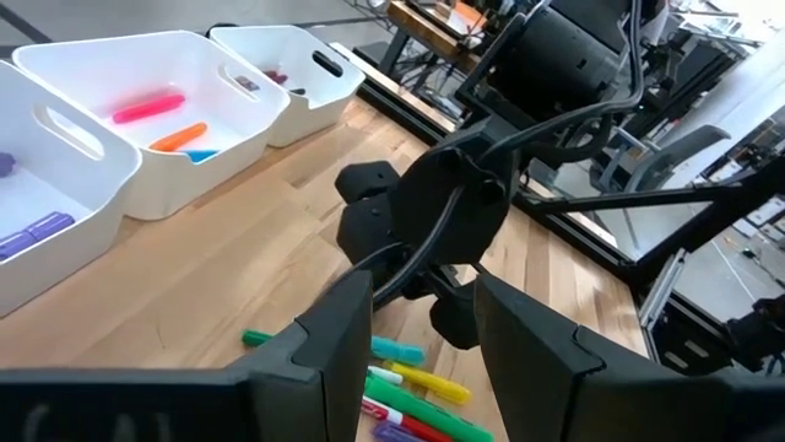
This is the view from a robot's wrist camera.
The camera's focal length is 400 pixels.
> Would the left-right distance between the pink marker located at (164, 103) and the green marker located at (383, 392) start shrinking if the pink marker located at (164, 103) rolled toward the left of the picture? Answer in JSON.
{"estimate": "no"}
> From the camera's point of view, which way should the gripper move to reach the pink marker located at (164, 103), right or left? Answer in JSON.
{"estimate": "left"}
